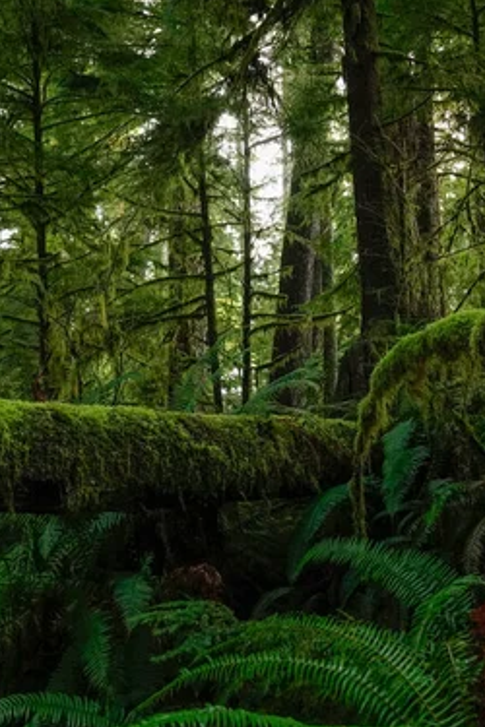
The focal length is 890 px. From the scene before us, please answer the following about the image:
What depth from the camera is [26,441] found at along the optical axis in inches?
137

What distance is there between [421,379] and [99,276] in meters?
4.83

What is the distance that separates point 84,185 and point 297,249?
4.31 meters

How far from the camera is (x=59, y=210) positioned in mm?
8693

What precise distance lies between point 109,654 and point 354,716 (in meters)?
1.06

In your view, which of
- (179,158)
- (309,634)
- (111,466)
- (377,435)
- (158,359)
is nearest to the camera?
(309,634)

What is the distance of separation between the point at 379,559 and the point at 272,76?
577 cm

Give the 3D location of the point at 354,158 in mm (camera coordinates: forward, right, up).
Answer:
(6944, 872, 1609)

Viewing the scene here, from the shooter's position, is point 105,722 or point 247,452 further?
point 247,452

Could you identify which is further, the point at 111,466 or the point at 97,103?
the point at 97,103

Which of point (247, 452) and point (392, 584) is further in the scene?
point (247, 452)

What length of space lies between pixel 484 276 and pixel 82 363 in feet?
12.1

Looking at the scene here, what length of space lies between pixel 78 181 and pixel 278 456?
18.0 feet

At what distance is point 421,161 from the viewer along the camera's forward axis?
923cm

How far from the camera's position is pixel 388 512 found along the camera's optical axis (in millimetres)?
4150

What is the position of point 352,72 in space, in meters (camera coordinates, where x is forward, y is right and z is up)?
(7.00, 0.87, 2.30)

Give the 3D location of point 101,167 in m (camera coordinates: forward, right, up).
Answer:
(9.33, -1.48, 2.06)

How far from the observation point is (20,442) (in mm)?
3443

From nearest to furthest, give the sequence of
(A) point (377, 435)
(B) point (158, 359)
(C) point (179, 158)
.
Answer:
(A) point (377, 435)
(C) point (179, 158)
(B) point (158, 359)

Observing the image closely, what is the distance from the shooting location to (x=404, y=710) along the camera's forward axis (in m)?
2.69

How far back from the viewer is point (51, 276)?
9289mm

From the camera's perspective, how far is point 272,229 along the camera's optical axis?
10045mm

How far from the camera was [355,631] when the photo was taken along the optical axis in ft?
9.77
